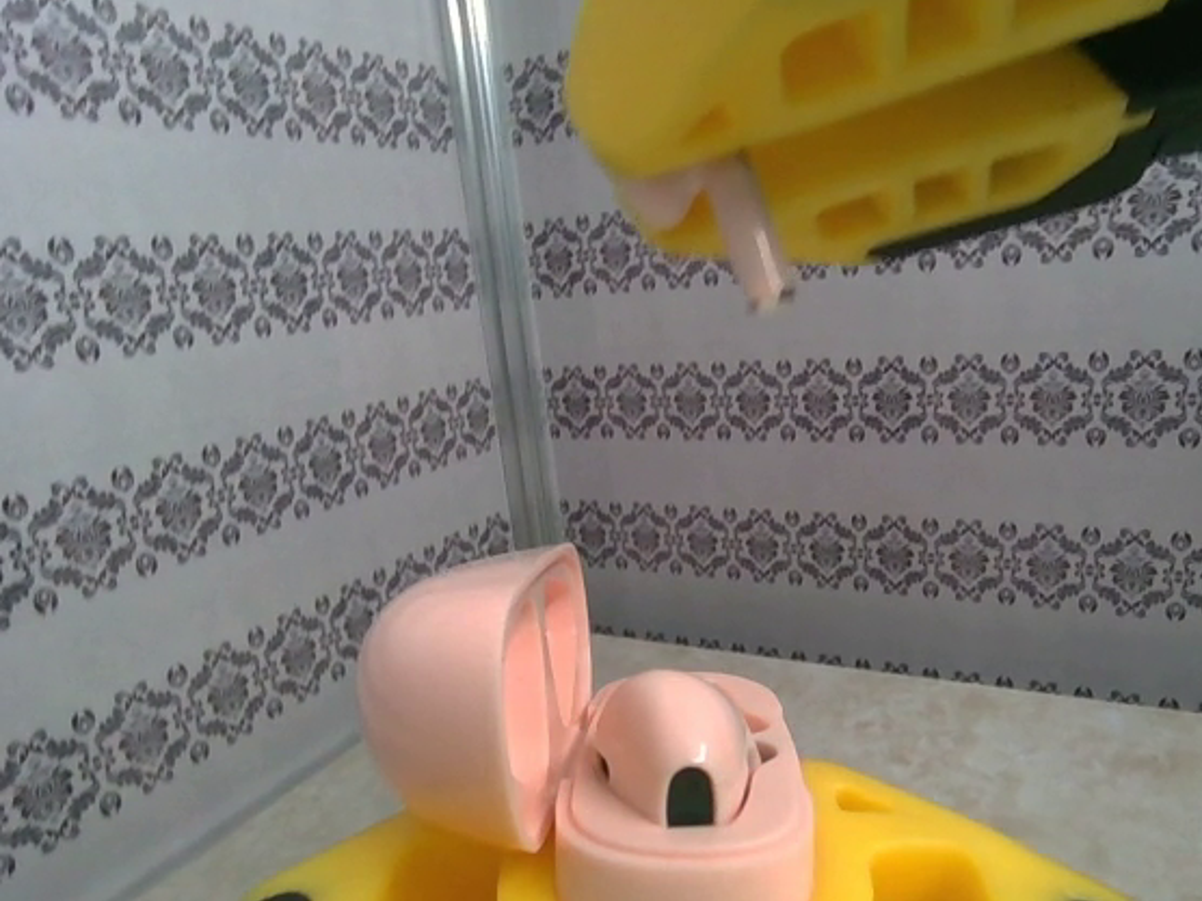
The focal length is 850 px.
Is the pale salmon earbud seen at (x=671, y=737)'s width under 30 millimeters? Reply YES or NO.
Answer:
YES
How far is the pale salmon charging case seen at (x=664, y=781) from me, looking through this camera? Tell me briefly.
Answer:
Roughly 62 millimeters from the viewpoint.
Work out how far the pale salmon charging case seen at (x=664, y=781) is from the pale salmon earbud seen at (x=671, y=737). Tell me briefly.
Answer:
3 millimeters
